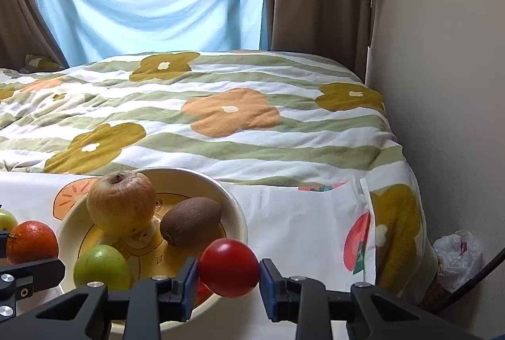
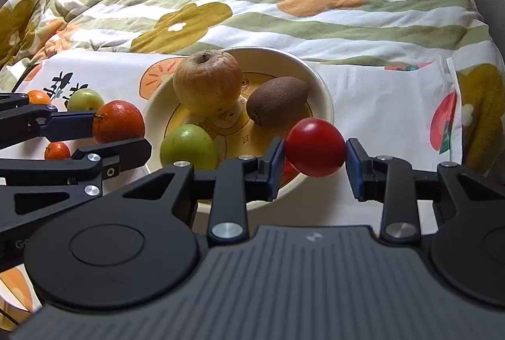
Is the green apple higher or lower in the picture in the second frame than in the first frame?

higher

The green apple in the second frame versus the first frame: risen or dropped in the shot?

risen

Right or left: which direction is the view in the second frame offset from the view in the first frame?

left

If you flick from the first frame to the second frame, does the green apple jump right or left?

right

